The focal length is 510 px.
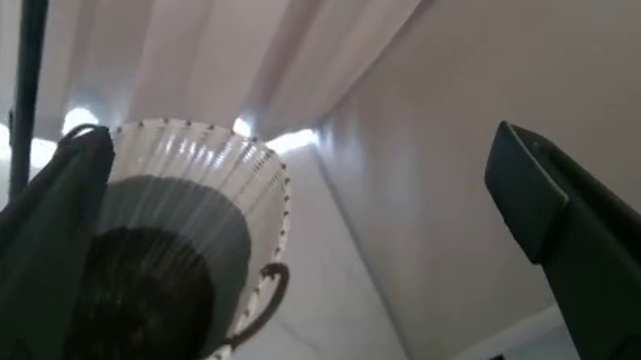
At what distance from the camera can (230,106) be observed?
134.8 cm

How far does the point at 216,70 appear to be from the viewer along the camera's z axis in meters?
1.22

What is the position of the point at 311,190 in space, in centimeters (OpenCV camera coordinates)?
(-3.0, 2.9, 145.9)

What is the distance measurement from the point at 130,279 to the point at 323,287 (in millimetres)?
500

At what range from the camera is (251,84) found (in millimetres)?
1323

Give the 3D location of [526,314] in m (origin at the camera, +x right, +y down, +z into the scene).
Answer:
(0.418, 0.273, 1.096)

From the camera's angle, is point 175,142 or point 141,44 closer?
point 175,142

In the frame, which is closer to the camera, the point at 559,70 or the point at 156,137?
the point at 156,137

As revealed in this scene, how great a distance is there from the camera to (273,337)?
3.788 ft

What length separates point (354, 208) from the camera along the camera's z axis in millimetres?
1459

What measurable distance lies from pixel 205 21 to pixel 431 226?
0.73 meters

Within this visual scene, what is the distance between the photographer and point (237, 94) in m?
1.32

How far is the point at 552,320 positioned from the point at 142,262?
2.664ft

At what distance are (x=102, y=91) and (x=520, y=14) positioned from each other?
0.96 metres

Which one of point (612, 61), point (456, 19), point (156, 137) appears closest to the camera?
point (156, 137)

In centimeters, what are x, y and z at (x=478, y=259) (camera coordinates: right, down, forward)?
(34.7, 17.5, 117.7)

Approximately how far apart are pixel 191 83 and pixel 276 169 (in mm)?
498

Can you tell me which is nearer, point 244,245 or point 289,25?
point 244,245

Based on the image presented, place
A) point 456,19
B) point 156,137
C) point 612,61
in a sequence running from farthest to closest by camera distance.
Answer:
point 456,19 > point 612,61 > point 156,137

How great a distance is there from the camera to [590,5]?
3.357 feet

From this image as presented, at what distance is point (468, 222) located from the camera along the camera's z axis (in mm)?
1196

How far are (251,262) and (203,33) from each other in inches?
22.59

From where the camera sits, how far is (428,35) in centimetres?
129.9
